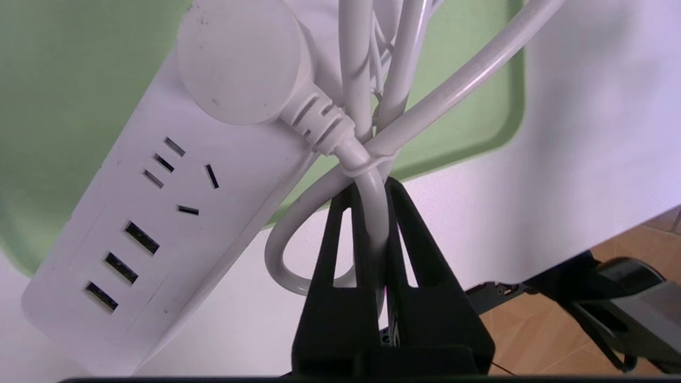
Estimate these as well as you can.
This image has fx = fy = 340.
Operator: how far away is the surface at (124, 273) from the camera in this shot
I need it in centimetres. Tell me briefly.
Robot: About 13.1 centimetres from the camera.
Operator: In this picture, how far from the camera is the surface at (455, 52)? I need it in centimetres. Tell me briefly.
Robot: 27.0 centimetres or so.
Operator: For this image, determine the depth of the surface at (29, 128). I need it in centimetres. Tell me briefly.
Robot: The surface at (29, 128) sits about 18.7 centimetres away.
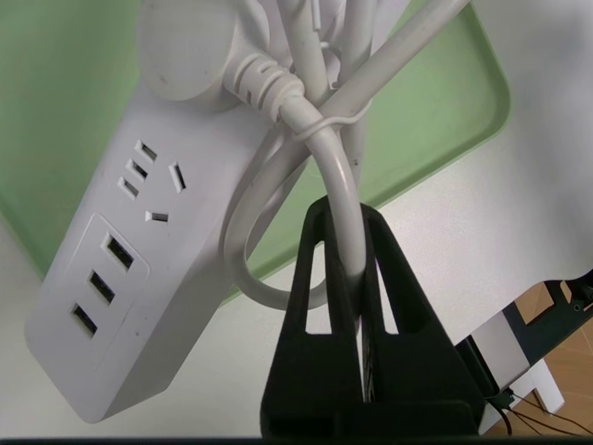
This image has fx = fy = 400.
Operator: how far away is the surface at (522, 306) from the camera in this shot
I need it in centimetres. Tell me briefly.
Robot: About 47.2 centimetres from the camera.
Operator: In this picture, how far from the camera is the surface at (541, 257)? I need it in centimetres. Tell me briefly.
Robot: 35.8 centimetres or so.
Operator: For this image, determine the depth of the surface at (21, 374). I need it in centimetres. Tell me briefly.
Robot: The surface at (21, 374) sits about 26.0 centimetres away.
